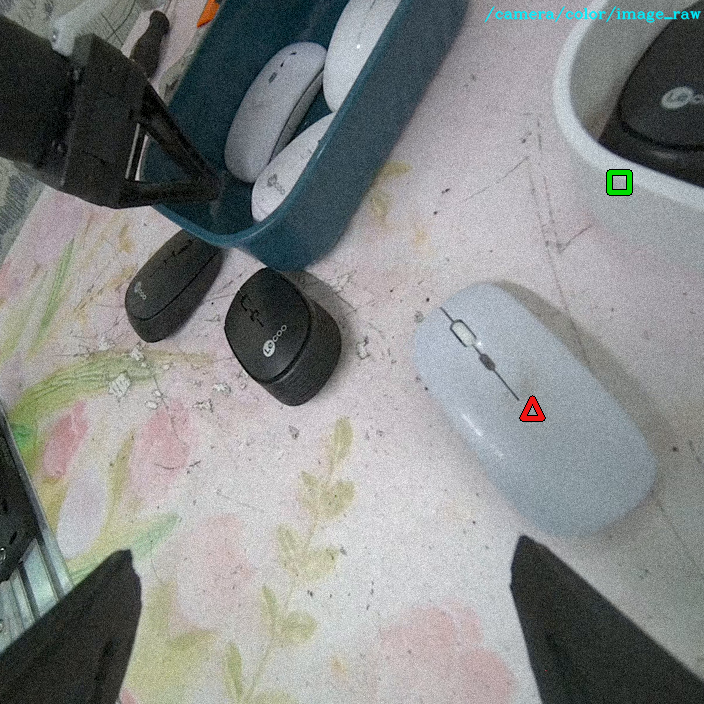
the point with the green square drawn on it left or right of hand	Right.
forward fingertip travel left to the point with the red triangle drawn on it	7.2 centimetres.
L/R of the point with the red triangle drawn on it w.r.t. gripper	Right.
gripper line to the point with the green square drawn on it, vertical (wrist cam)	7.4 centimetres up.
